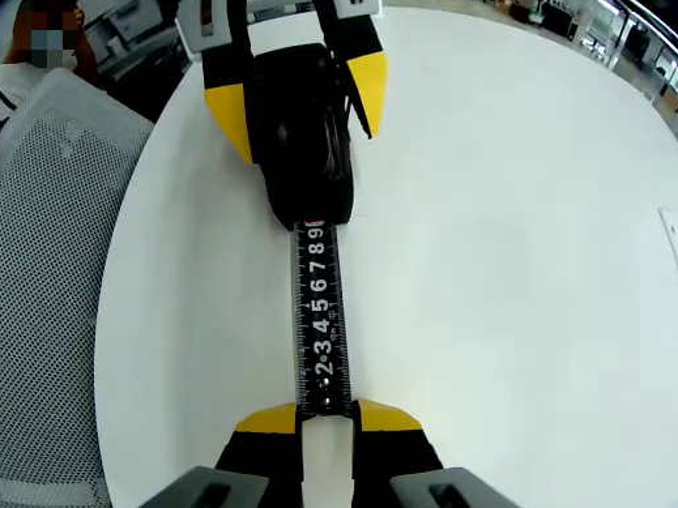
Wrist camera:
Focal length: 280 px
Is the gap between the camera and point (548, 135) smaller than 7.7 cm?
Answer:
no
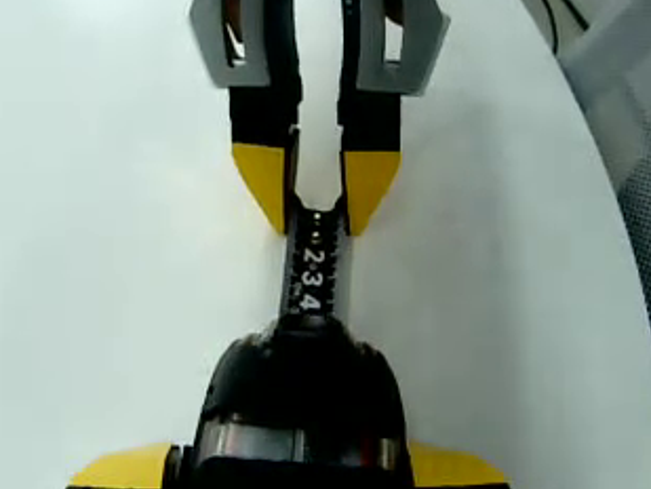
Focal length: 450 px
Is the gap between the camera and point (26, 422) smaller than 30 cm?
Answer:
yes
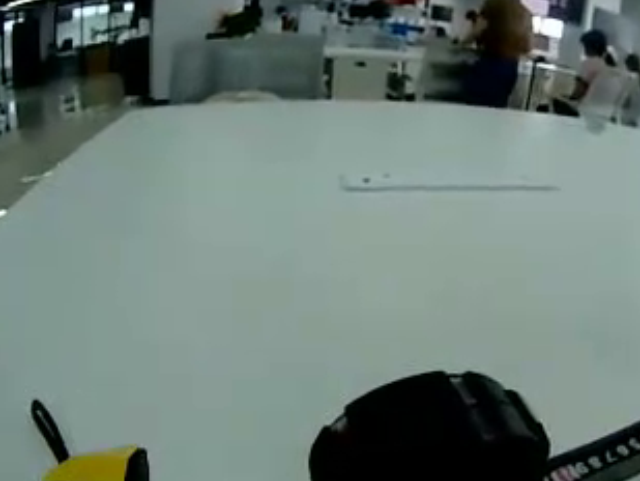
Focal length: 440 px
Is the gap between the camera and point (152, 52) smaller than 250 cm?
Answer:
no
